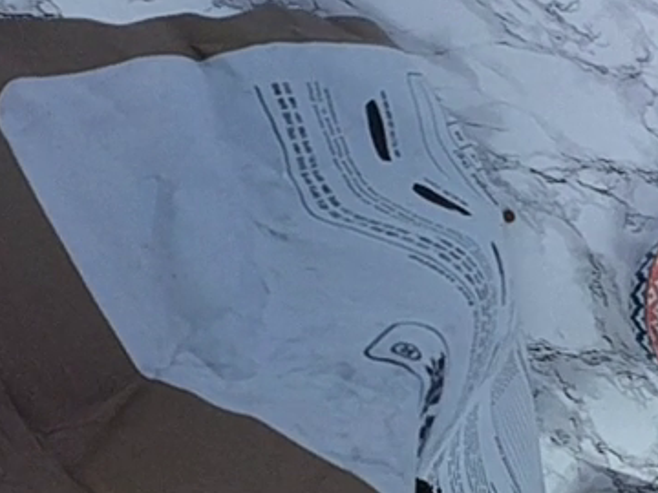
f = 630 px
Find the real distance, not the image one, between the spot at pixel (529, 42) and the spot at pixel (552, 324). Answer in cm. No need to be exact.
20 cm

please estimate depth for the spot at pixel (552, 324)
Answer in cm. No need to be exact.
41 cm

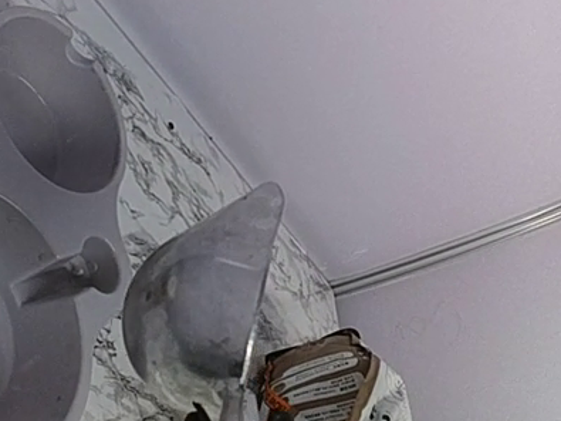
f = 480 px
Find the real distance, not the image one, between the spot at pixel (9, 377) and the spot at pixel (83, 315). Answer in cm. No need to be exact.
5 cm

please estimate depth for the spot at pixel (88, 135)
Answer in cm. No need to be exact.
33 cm

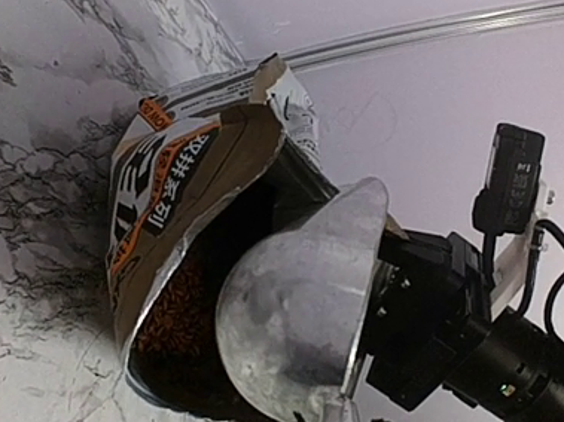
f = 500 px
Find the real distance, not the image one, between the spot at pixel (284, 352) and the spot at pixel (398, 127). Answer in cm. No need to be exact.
82 cm

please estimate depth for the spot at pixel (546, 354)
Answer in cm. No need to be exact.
23 cm

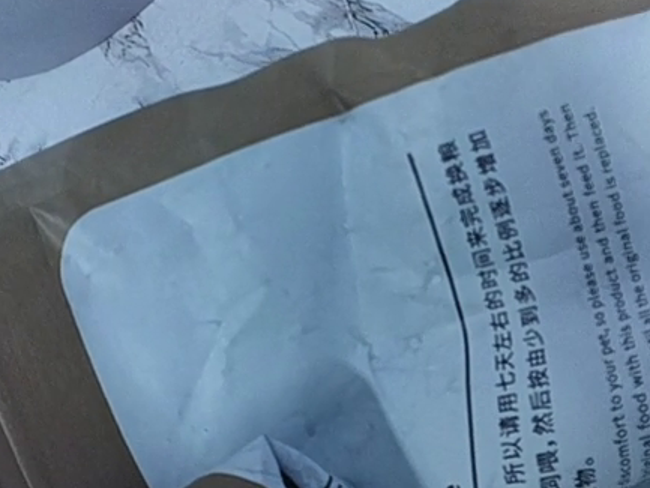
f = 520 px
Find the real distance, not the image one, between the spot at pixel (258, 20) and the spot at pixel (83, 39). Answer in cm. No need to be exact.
7 cm

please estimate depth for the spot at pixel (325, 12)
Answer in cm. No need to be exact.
19 cm

